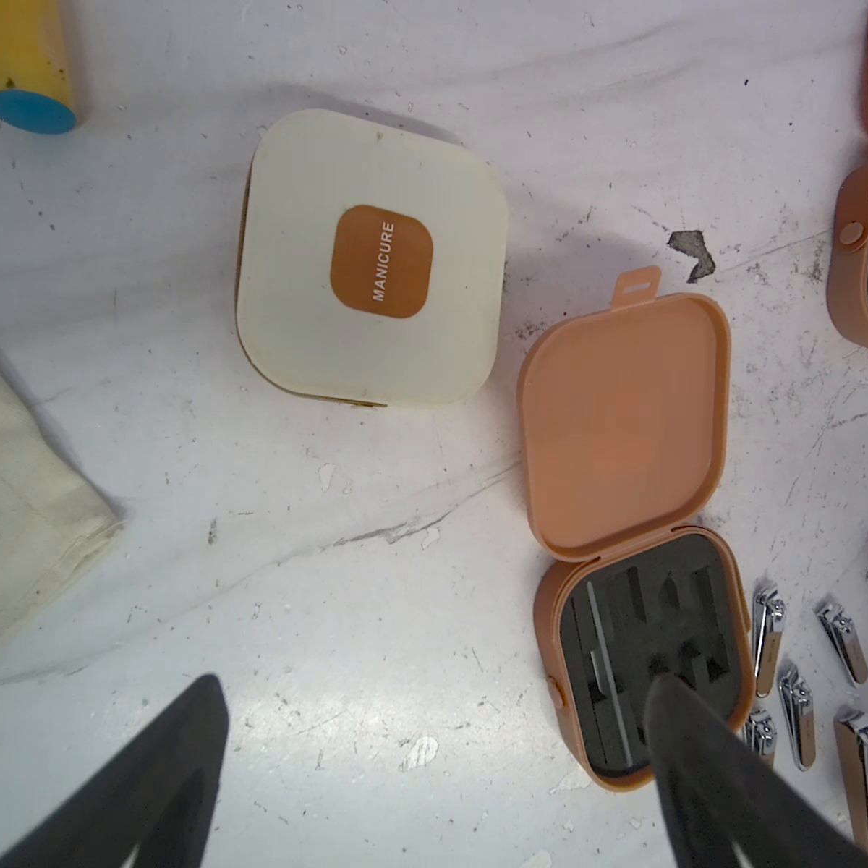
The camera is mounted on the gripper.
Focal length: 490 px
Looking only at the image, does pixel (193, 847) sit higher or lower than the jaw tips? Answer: lower
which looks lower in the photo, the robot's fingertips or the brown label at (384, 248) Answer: the robot's fingertips
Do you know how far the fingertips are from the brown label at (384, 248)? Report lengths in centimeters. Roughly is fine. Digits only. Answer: 16
